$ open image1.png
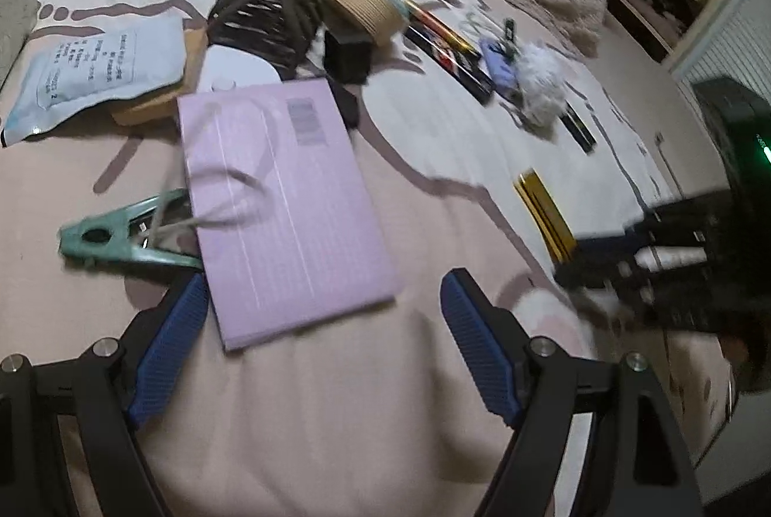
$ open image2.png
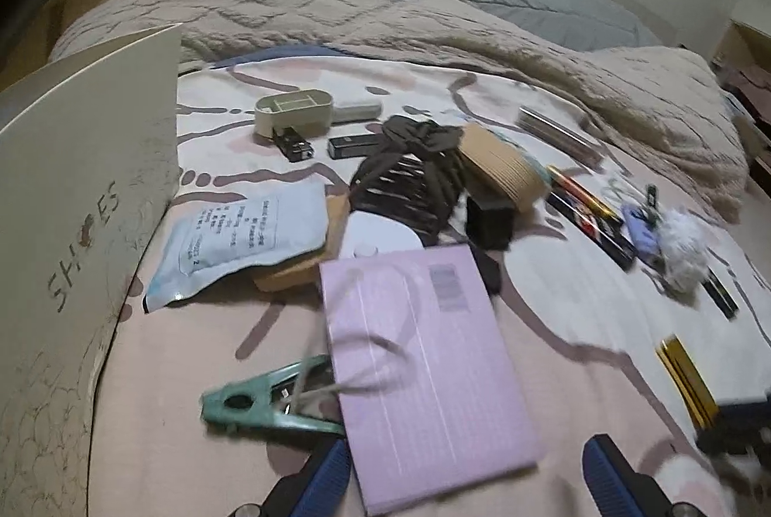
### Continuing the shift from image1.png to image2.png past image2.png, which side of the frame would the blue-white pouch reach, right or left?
Right

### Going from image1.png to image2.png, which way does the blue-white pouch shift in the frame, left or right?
Right

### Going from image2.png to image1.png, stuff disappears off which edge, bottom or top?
Top

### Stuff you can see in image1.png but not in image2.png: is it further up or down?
Down

